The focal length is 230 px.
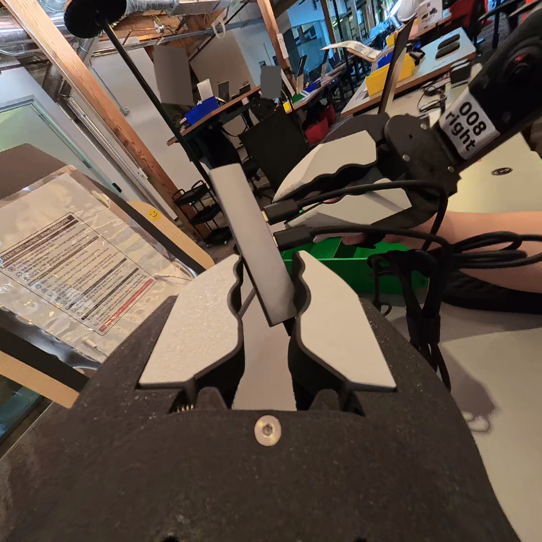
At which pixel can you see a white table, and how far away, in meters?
[484, 381], 0.276 meters

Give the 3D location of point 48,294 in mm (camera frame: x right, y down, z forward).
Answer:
(-337, 35, 345)

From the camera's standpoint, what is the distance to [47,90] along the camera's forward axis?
3.189 m

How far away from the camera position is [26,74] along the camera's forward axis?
2.824 metres

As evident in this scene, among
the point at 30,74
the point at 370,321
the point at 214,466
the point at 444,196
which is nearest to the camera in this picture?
the point at 214,466

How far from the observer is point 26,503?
1.365 meters

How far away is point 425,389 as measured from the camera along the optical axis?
0.062 meters

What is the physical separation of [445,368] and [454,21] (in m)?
4.630

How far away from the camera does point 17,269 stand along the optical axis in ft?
1.084

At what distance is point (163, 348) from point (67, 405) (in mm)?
403

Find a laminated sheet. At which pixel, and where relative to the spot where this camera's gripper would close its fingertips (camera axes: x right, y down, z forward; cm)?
(73,278), offset (-31.7, 2.1, 22.3)

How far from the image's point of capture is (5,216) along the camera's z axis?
1.103 feet

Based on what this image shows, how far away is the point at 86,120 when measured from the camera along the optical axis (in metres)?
3.619

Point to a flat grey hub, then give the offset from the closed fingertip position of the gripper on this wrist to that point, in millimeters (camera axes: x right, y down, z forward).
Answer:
[249,223], offset (-11, -20, -10)

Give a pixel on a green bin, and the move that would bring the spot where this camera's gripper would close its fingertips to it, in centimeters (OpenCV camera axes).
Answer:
[351,264], offset (14.1, -0.3, 24.9)

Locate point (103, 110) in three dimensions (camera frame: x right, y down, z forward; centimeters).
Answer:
(-174.1, -166.2, 235.9)

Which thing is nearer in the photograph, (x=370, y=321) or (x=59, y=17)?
(x=370, y=321)

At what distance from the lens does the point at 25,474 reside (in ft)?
5.101

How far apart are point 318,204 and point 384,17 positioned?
7.385 meters

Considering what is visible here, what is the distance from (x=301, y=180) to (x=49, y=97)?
4684mm

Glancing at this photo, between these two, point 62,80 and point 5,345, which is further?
point 62,80
